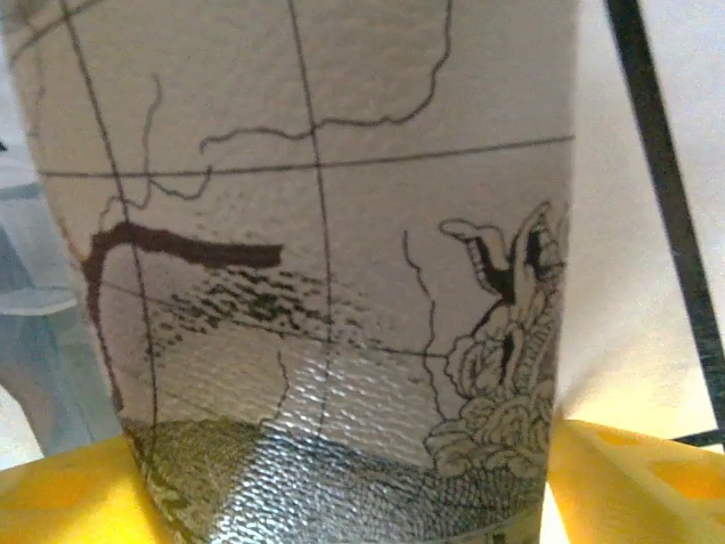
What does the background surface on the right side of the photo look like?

A pale surface with dark lines.

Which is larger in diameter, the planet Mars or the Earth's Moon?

Mars is larger, with a diameter roughly twice that of the Moon.

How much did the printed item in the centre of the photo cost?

The photo does not show its price.

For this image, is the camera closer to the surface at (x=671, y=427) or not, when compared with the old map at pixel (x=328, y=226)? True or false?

False

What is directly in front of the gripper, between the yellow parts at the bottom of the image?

A pale item with a map-like print.

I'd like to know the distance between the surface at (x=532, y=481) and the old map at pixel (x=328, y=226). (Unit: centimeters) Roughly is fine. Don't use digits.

Six centimetres

